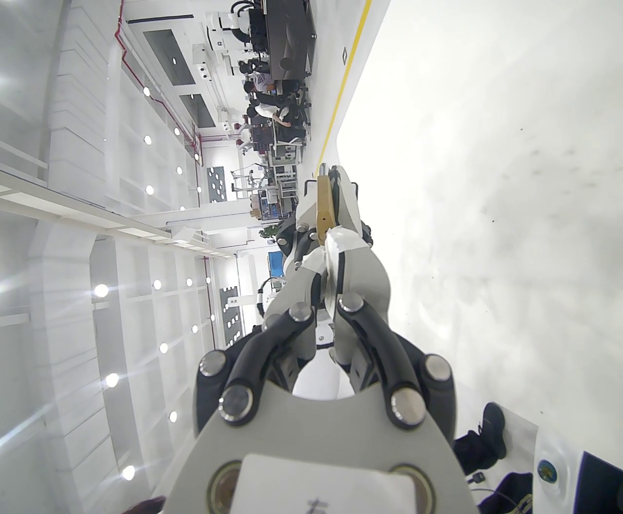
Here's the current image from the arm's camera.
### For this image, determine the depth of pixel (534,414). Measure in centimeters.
22.0

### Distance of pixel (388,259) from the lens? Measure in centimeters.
50.6

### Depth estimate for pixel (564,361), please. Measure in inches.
7.4

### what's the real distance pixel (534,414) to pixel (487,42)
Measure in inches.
14.9

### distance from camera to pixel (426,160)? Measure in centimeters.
33.4

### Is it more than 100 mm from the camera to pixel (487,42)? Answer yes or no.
Yes

